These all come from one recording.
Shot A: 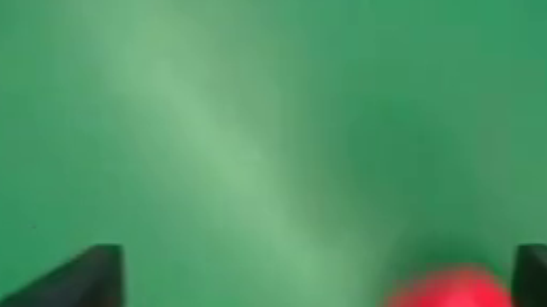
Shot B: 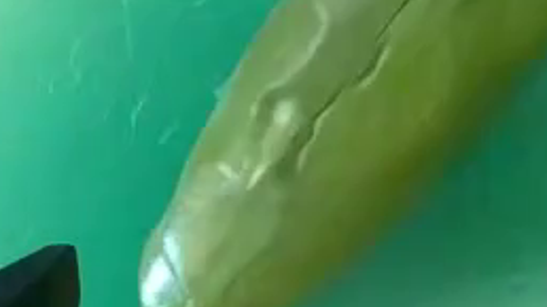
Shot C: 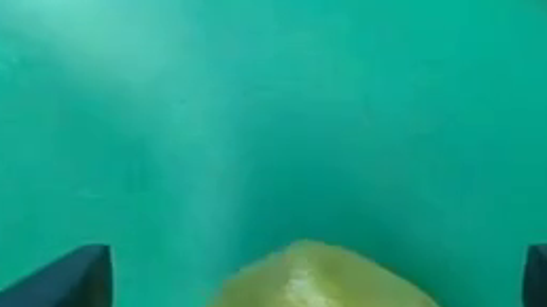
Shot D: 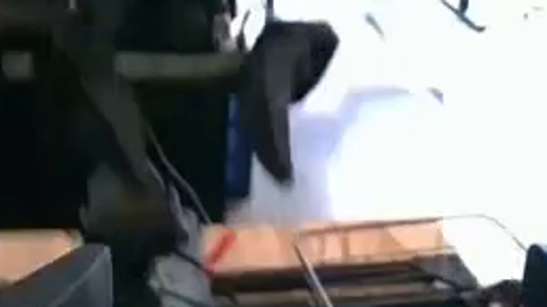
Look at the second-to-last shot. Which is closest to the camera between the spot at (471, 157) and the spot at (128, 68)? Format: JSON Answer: {"answer": "spot at (471, 157)"}
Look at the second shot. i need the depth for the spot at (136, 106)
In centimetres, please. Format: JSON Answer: {"answer_cm": 19.0}
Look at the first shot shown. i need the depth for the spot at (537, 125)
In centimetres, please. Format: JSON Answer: {"answer_cm": 30.5}
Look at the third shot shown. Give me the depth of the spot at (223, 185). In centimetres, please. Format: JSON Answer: {"answer_cm": 16.0}
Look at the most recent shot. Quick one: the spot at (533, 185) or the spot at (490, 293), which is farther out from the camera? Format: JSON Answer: {"answer": "spot at (533, 185)"}
